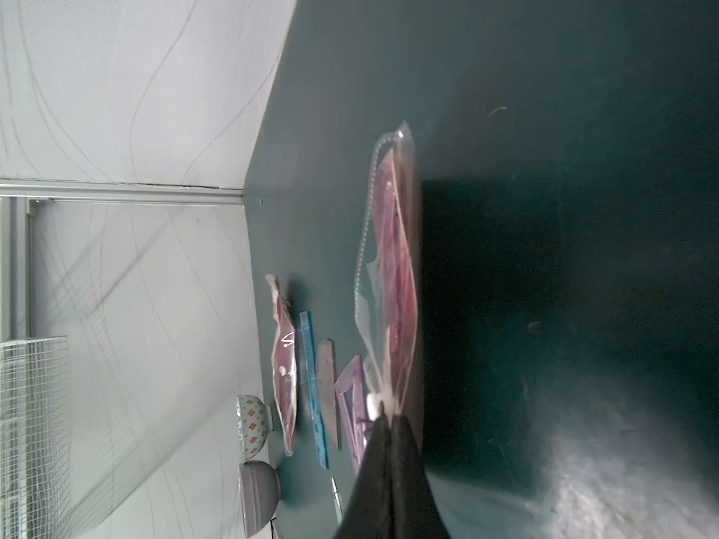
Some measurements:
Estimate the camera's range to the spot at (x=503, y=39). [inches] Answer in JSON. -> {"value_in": 4.4}
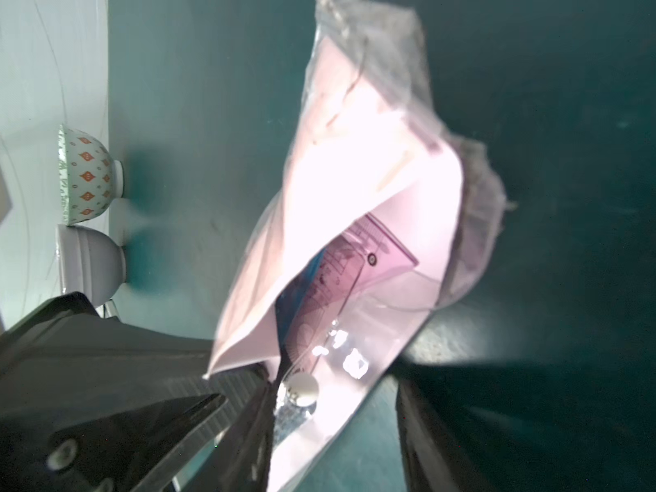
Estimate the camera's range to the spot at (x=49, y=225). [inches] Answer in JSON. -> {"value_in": 16.9}
